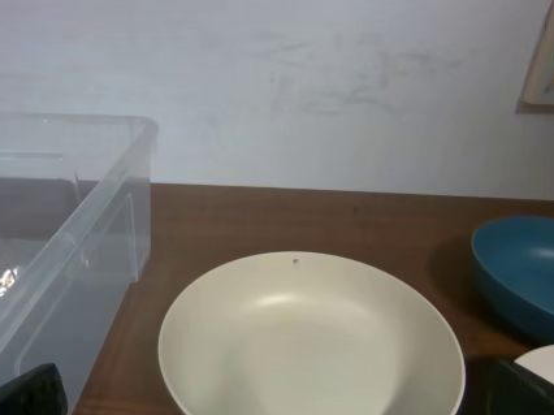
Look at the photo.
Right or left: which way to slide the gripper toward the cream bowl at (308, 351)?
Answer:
right
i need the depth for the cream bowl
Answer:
34.0 cm
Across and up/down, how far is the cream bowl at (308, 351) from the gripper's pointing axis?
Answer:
right by 3.3 cm / down by 15.8 cm
